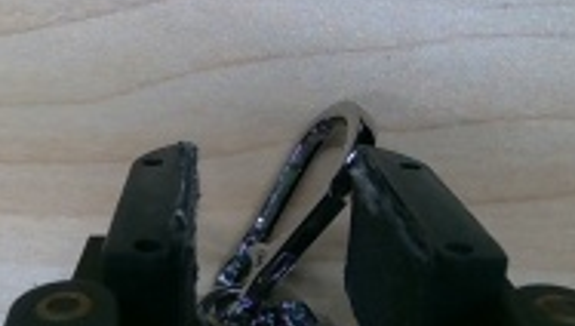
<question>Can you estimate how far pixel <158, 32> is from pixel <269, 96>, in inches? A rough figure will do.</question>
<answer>~1 inch</answer>
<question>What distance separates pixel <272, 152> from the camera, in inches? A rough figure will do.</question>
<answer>~5 inches</answer>
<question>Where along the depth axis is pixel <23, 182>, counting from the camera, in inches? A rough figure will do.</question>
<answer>~5 inches</answer>
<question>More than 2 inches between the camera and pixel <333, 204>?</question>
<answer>yes</answer>
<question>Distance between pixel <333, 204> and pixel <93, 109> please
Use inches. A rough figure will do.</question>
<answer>~2 inches</answer>
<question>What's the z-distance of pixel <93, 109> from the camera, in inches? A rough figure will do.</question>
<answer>~5 inches</answer>
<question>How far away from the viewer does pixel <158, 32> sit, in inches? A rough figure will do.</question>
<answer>~5 inches</answer>
